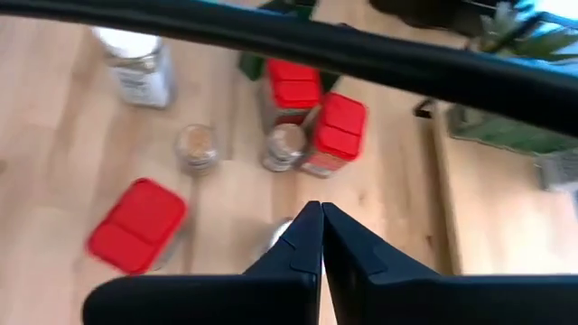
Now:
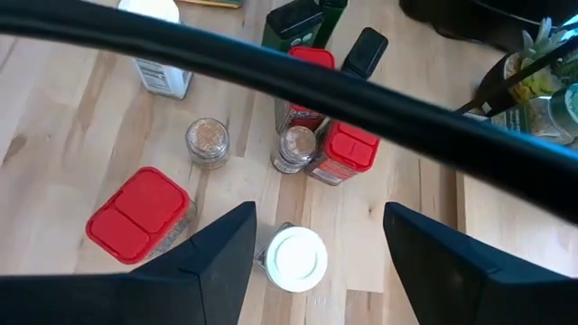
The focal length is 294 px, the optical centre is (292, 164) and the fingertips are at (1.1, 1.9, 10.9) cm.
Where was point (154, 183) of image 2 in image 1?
[151, 193]
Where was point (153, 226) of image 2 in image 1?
[155, 236]
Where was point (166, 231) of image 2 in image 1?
[167, 241]
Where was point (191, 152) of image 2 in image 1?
[181, 160]
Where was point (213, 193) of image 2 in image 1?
[207, 199]
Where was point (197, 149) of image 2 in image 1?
[188, 156]
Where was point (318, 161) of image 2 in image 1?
[307, 155]
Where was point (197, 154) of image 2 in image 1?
[188, 161]
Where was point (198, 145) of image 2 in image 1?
[188, 152]
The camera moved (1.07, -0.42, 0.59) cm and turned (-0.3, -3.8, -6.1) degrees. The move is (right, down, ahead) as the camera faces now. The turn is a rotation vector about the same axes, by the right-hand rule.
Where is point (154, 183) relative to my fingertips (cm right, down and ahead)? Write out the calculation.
Match in image 1: (151, 193)
Lens distortion: small
Without the rotation = (151, 193) rotated by (0.3, 3.8, 6.1) degrees = (172, 177)
Parallax in x = 172 − 154 = 18 px
Pixels from centre = 172 − 292 = -120 px
Depth = (focal length × move right − pixels from centre × move ahead) / parallax = (294 × 1.07 − (-120) × 0.59) / 18 = (314.58 − (-70.8)) / 18 = 385.38 / 18 = 21.4 cm
Right of the camera = (x − centre x) × depth / focal length = (154 − 292) × 21.4 / 294 = -10.0 cm
Down from the camera = (y − centre y) × depth / focal length = (183 − 164) × 21.4 / 294 = 1.4 cm
From the fingertips = (right, down, depth) − fingertips = (-10.0, 1.4, 21.4) − (1.1, 1.9, 10.9) = (-11.1, -0.5, 10.5) cm
Between the fingers? no
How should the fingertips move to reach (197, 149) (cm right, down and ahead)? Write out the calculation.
Match in image 1: (188, 156)
Lens distortion: small
Without the rotation = (188, 156) rotated by (0.3, 3.8, 6.1) degrees = (211, 145)
Parallax in x = 211 − 197 = 14 px
Pixels from centre = 211 − 292 = -81 px
Depth = (focal length × move right − pixels from centre × move ahead) / parallax = (294 × 1.07 − (-81) × 0.59) / 14 = (314.58 − (-47.79)) / 14 = 362.37 / 14 = 25.9 cm
Right of the camera = (x − centre x) × depth / focal length = (197 − 292) × 25.9 / 294 = -8.4 cm
Down from the camera = (y − centre y) × depth / focal length = (149 − 164) × 25.9 / 294 = -1.3 cm
From the fingertips = (right, down, depth) − fingertips = (-8.4, -1.3, 25.9) − (1.1, 1.9, 10.9) = (-9.5, -3.2, 15.0) cm
Between the fingers? no
